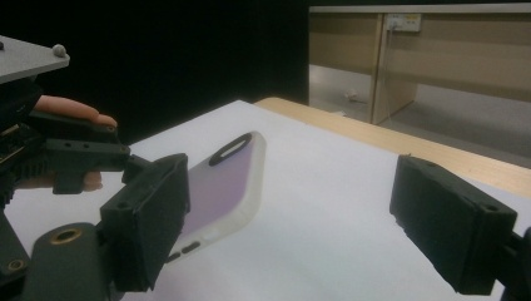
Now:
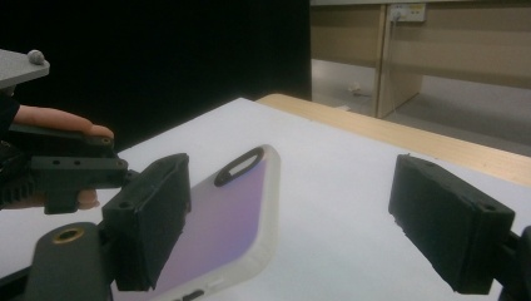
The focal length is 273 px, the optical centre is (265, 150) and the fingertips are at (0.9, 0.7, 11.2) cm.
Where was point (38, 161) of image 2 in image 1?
[52, 142]
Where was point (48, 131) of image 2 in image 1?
[60, 117]
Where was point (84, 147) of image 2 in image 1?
[91, 133]
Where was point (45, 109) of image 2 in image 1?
[58, 98]
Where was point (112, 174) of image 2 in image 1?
[115, 158]
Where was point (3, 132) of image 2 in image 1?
[24, 116]
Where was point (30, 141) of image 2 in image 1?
[46, 125]
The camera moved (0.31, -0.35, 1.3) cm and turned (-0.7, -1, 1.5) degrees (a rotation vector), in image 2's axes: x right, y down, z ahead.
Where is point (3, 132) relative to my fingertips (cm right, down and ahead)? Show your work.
Same point in image 1: (24, 116)
Lens distortion: small
Corrected for the turn = (24, 116) rotated by (0.7, 1, -1.5) degrees = (31, 119)
Parallax in x = 31 - 3 = 28 px
Pixels from centre = 31 - 265 = -234 px
Depth = (focal length × move right - pixels from centre × move ahead) / parallax = (273 × 0.31 - (-234) × 1.3) / 28 = (84.63 - (-304.2)) / 28 = 388.83 / 28 = 13.9 cm
Right of the camera ≈ -13.5 cm
Down from the camera ≈ -0.9 cm
From the fingertips = (right, down, depth) - fingertips = (-13.5, -0.9, 13.9) - (0.9, 0.7, 11.2) = (-14.4, -1.6, 2.7) cm
Would the fingertips close on that exact spot? no
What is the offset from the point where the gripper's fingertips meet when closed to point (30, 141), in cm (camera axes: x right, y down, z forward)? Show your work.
Same point in image 1: (46, 125)
Lens distortion: small
Corrected for the turn = (46, 125) rotated by (0.7, 1, -1.5) degrees = (53, 128)
Parallax in x = 53 - 30 = 23 px
Pixels from centre = 53 - 265 = -212 px
Depth = (focal length × move right - pixels from centre × move ahead) / parallax = (273 × 0.31 - (-212) × 1.3) / 23 = (84.63 - (-275.6)) / 23 = 360.23 / 23 = 15.7 cm
Right of the camera ≈ -13.7 cm
Down from the camera ≈ -0.6 cm
From the fingertips = (right, down, depth) - fingertips = (-13.7, -0.6, 15.7) - (0.9, 0.7, 11.2) = (-14.6, -1.3, 4.5) cm
Would the fingertips close on that exact spot? no
